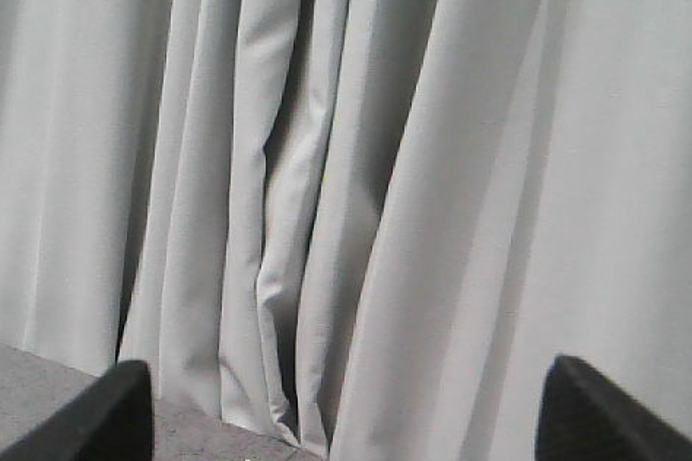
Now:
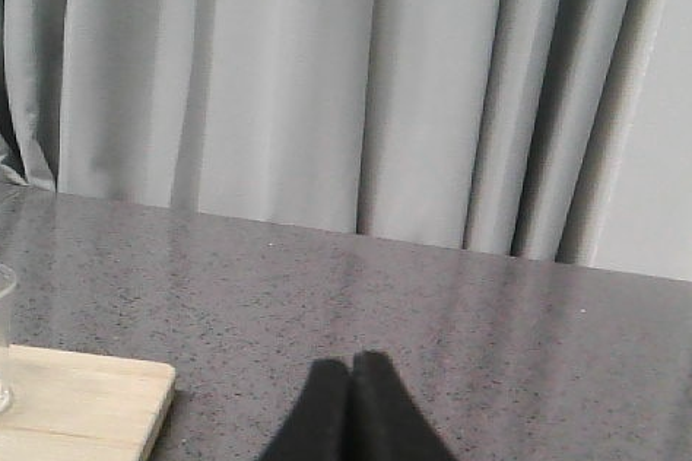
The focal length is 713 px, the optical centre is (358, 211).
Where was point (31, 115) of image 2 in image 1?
[315, 376]
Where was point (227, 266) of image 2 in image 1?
out of view
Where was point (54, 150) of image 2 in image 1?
[332, 412]
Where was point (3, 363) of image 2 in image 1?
out of view
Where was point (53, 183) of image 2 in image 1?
[325, 449]
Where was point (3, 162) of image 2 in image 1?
[280, 420]
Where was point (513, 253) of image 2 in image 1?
out of view
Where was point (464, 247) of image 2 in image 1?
out of view
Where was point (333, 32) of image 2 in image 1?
[680, 327]
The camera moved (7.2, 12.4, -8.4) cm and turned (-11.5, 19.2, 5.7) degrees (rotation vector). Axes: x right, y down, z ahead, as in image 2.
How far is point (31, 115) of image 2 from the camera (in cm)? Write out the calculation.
In image 1: (315, 376)
Lens distortion: small
With the camera's turn undone = (315, 376) rotated by (11.5, -19.2, -5.7) degrees = (76, 252)
Parallax in y = 252 − 115 = 137 px
Pixels from centre = 252 − 211 = 41 px
Depth = (focal length × move down − pixels from centre × move ahead) ÷ parallax = (713 × 12.4 − 41 × (-8.4)) ÷ 137 = (8841.2 − (-344.4)) ÷ 137 = 9185.6 ÷ 137 = 67.0 cm
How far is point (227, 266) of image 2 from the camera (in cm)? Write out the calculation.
In image 1: out of view, so can't triangulate
Estimated depth ≈ 58.7 cm
